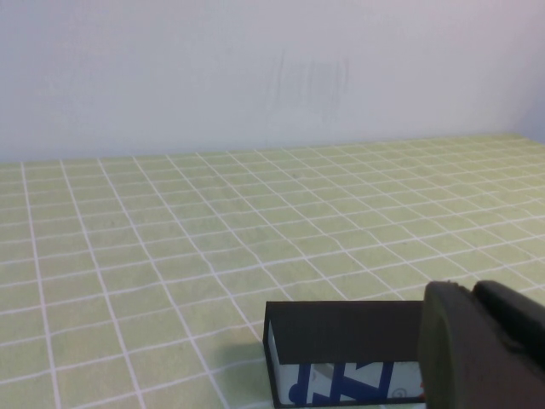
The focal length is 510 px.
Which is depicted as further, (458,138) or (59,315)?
(458,138)

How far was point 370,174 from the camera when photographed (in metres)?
0.750

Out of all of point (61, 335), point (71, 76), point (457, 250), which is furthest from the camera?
point (71, 76)

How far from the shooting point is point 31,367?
0.358 meters

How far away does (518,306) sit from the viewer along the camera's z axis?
9.7 cm

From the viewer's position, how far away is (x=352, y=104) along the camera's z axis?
2.816ft

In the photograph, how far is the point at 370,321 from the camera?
1.180 ft

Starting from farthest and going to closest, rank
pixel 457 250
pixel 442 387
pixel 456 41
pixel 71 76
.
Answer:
pixel 456 41 > pixel 71 76 > pixel 457 250 > pixel 442 387

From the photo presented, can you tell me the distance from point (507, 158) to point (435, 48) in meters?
0.218

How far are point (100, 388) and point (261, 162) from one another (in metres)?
0.479

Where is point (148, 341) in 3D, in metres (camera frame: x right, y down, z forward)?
(-0.091, 0.098, 0.389)

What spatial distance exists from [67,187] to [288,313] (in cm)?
40.1

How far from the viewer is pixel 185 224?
569 mm

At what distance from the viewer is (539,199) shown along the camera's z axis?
0.683 m

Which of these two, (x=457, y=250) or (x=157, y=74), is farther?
(x=157, y=74)

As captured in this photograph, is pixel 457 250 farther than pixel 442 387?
Yes

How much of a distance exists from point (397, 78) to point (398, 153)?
0.427 ft

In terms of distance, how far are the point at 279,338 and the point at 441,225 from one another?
1.091 ft

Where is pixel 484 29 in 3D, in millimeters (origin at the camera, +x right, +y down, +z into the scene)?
(368, -312, 889)

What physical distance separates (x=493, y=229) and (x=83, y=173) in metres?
0.517

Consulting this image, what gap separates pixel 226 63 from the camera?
0.742 metres

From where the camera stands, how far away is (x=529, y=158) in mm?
852

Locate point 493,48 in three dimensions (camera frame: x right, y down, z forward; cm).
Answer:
(39.6, -28.9, 91.6)
